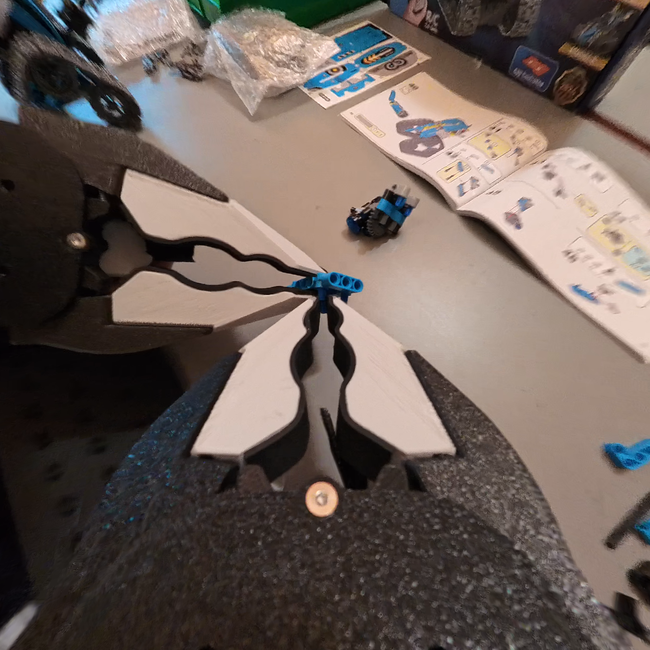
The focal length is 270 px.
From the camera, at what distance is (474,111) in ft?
0.99

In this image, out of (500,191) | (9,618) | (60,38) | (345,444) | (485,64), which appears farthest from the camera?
(485,64)

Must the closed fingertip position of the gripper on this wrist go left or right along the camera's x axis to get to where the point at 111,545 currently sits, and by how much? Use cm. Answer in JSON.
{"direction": "left", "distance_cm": 3.7}

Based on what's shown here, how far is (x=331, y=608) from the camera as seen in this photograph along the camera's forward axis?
0.04 m

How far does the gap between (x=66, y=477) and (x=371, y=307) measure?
22.1 cm

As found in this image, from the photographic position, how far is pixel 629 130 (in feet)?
0.95

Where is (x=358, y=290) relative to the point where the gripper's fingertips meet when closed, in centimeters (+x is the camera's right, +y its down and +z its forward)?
(1.9, -0.4, -0.1)

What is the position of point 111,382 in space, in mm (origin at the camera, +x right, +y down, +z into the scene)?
(-141, 38, 180)

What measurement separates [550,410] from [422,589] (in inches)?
8.06

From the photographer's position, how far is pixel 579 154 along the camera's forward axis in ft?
0.84

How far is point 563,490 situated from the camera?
0.557ft

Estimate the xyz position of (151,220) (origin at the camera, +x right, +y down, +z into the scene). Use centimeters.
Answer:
(-7.4, -4.4, 11.6)

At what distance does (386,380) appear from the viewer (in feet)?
0.27

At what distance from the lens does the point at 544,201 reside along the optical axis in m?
0.24

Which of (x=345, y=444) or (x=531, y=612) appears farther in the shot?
(x=345, y=444)

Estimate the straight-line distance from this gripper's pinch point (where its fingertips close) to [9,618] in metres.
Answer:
0.25

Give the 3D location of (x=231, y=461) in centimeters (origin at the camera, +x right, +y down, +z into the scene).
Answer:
(-2.1, 3.1, 6.2)

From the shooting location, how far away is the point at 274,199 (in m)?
0.27

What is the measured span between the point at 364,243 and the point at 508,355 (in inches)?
5.78

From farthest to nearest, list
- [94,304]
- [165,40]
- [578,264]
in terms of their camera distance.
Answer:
[165,40], [578,264], [94,304]

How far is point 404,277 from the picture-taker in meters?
0.23

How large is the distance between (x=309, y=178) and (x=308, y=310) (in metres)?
0.22

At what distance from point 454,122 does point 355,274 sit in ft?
0.72

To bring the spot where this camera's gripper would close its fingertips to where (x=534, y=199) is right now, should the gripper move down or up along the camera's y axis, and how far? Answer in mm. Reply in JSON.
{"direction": "up", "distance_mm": 95}

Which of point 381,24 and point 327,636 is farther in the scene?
point 381,24

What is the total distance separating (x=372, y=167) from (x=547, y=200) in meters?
0.16

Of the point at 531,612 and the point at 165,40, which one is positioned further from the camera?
the point at 165,40
